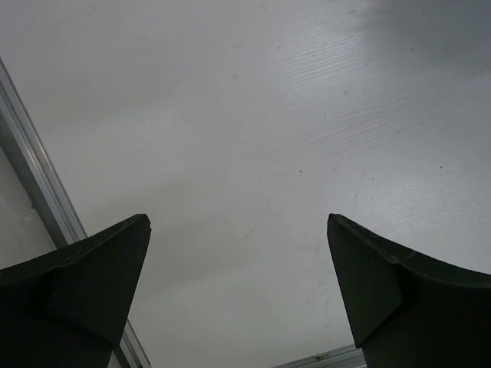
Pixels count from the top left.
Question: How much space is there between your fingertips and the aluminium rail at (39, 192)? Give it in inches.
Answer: 14.0

